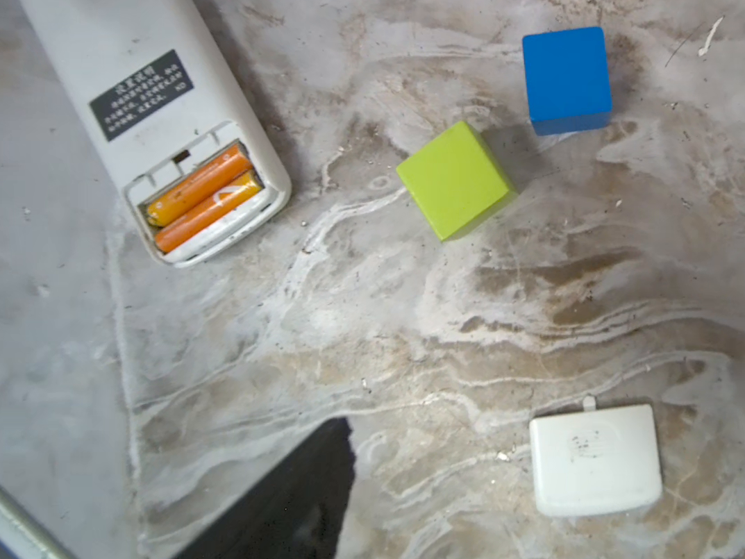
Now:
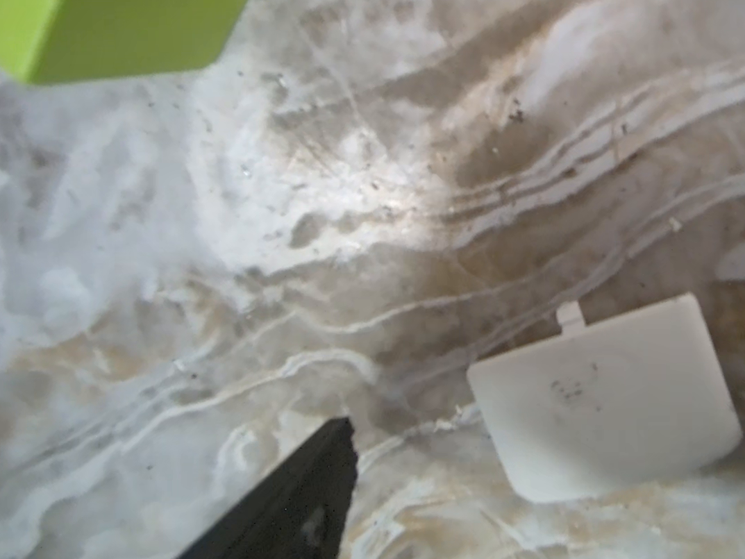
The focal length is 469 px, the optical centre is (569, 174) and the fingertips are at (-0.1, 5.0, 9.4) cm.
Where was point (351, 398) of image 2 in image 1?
[455, 427]
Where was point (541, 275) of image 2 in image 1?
[580, 378]
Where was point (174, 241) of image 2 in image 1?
[399, 312]
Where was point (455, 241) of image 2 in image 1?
[543, 349]
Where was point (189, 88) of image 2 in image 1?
[445, 243]
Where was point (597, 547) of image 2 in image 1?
out of view
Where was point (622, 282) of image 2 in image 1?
[617, 392]
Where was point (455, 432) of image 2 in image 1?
[507, 463]
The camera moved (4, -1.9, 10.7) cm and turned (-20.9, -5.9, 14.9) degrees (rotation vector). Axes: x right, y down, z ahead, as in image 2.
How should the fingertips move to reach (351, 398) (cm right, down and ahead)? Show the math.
In image 1: (455, 427)
Lens distortion: small
Without the rotation = (455, 427) rotated by (20.9, 5.9, -14.9) degrees = (554, 247)
Disparity in x = 554 - 351 = 203 px
Pixels from centre = 554 - 569 = -15 px
Depth = (focal length * move right - pixels from centre * move ahead) / disparity = (469 * 4 - (-15) * 10.7) / 203 = (1876 - (-160.5)) / 203 = 2036.5 / 203 = 10.0 cm
Right of the camera ≈ -4.7 cm
Down from the camera ≈ 4.5 cm
Offset = (right, down, depth) - fingertips = (-4.7, 4.5, 10.0) - (-0.1, 5.0, 9.4) = (-4.6, -0.5, 0.6) cm
Between the fingers? maybe
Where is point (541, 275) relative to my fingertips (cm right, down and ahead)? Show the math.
In image 1: (580, 378)
Lens distortion: small
Without the rotation = (580, 378) rotated by (20.9, 5.9, -14.9) degrees = (653, 183)
Disparity in x = 653 - 541 = 112 px
Pixels from centre = 653 - 569 = 84 px
Depth = (focal length * move right - pixels from centre * move ahead) / disparity = (469 * 4 - 84 * 10.7) / 112 = (1876 - 898.8) / 112 = 977.2 / 112 = 8.7 cm
Right of the camera = (x - centre x) * depth / focal length = (541 - 569) * 8.7 / 469 = -0.5 cm
Down from the camera = (y - centre y) * depth / focal length = (275 - 174) * 8.7 / 469 = 1.9 cm
Offset = (right, down, depth) - fingertips = (-0.5, 1.9, 8.7) - (-0.1, 5.0, 9.4) = (-0.4, -3.1, -0.7) cm
Between the fingers? no
